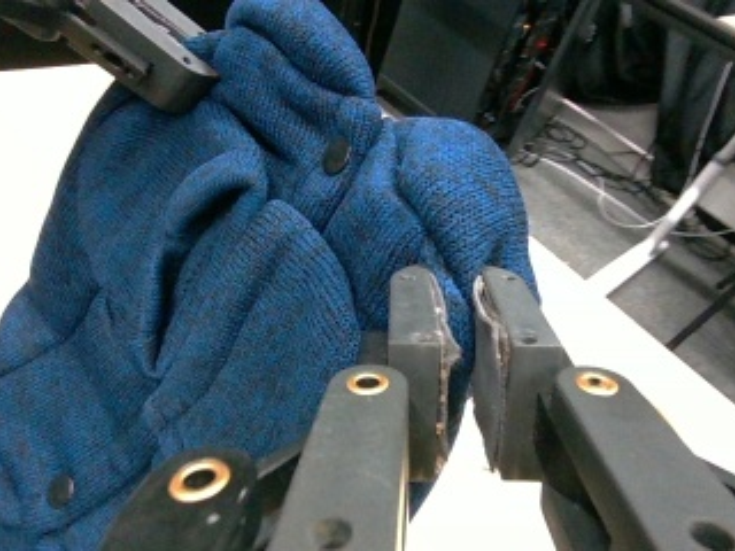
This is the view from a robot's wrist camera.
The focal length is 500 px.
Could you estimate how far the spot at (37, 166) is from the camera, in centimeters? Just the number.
38.3
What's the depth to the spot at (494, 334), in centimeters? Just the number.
8.0
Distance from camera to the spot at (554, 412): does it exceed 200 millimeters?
no
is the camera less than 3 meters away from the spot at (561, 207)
yes
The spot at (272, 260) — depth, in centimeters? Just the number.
12.0
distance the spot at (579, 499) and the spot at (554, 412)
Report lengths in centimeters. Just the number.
1.1
